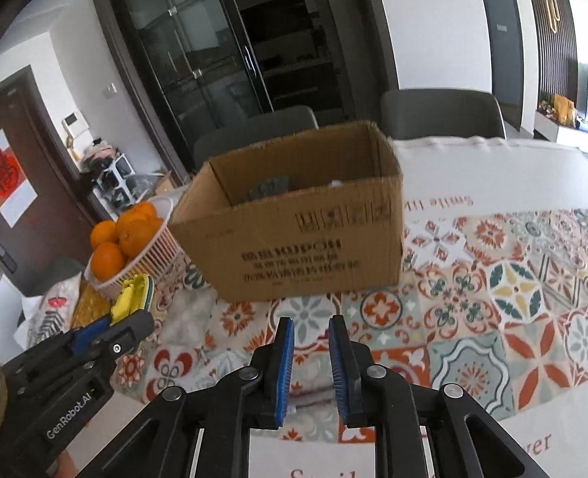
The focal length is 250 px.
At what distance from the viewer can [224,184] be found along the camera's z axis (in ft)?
1.20

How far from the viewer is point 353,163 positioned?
0.33 metres

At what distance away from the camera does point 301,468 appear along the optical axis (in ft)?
0.54

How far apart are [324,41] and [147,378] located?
3605 millimetres

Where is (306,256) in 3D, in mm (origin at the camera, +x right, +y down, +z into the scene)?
(12, 17, 252)

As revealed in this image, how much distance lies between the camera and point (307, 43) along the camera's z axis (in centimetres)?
259.3

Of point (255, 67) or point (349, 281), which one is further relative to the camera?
point (255, 67)

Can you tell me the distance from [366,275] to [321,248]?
6.6 cm

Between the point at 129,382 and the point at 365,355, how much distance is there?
38.8cm

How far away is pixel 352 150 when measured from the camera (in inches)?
12.31

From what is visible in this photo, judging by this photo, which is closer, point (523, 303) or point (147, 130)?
point (523, 303)

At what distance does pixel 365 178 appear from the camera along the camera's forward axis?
33.9 cm

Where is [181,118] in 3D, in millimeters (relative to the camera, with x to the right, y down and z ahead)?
(-769, -823, 1464)

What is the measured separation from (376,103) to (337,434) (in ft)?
5.43

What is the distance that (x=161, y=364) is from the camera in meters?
0.29

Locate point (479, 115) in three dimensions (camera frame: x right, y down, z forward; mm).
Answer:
(490, -348, 490)

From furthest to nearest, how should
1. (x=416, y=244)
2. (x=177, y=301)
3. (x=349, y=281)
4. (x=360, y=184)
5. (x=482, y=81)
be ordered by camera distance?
(x=482, y=81), (x=177, y=301), (x=416, y=244), (x=349, y=281), (x=360, y=184)

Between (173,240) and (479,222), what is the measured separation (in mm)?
527

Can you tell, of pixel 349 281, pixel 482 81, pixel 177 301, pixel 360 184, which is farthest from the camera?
pixel 482 81

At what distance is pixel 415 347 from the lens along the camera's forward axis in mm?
223

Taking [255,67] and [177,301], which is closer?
[177,301]

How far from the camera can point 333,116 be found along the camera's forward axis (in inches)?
106.86

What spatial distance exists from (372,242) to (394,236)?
2.2 cm
